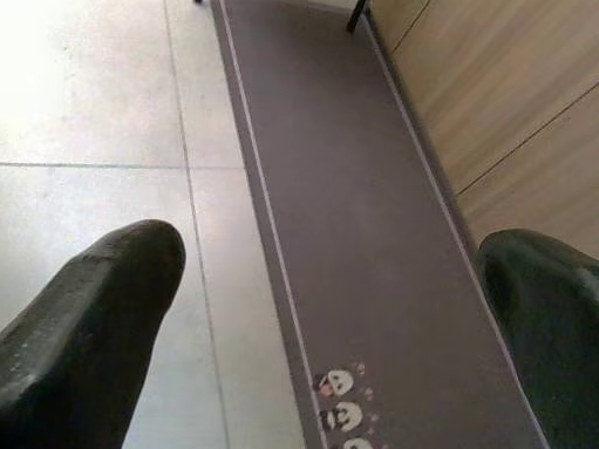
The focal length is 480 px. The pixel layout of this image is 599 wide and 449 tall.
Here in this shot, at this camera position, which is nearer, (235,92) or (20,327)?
(20,327)

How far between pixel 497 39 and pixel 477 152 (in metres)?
0.265

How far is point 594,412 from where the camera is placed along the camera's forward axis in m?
0.067

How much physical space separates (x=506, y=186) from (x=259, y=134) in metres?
0.581

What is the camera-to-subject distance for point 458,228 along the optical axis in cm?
117.8

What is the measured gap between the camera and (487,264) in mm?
96

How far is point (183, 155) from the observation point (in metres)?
0.966

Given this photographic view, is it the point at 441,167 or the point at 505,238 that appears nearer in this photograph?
the point at 505,238

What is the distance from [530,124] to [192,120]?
0.730 m

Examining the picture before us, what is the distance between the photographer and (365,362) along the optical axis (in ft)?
2.968

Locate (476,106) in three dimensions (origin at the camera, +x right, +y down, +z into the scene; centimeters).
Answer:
(43.1, -28.9, 115.0)

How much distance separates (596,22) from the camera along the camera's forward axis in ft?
2.881

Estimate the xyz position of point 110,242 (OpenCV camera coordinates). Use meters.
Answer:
(-0.031, 0.003, 0.078)

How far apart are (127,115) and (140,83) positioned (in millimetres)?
95

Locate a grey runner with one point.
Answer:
[360, 274]

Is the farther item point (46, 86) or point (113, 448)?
point (46, 86)

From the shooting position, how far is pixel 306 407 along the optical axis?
2.706 ft

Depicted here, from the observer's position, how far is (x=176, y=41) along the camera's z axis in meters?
1.104
